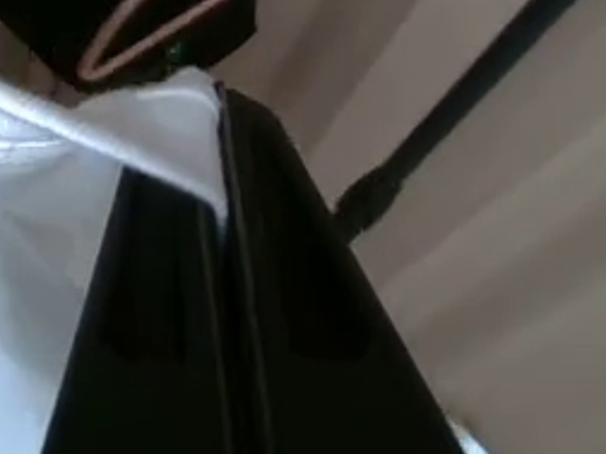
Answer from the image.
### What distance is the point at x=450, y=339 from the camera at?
130 centimeters

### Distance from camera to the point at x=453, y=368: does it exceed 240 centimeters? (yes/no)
no

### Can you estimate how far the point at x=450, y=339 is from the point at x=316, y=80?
49 centimeters

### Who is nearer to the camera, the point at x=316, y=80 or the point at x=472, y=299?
the point at x=316, y=80

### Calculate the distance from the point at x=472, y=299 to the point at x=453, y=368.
17 centimeters

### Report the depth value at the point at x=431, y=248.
116 centimeters

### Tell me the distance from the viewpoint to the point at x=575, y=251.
108 centimeters

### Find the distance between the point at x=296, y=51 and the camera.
107 centimeters

